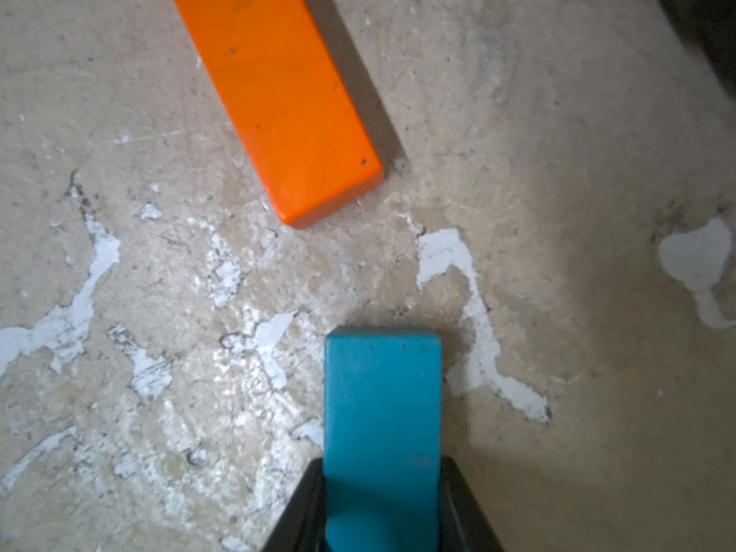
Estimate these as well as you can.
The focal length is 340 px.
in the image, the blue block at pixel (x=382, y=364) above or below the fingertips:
Above
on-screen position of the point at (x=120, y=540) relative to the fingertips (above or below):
Below
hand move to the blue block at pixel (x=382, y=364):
Right: 0.001 m, up: 0.034 m, forward: 0.004 m
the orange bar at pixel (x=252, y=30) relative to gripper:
Left: 0.031 m, up: 0.103 m, forward: 0.037 m
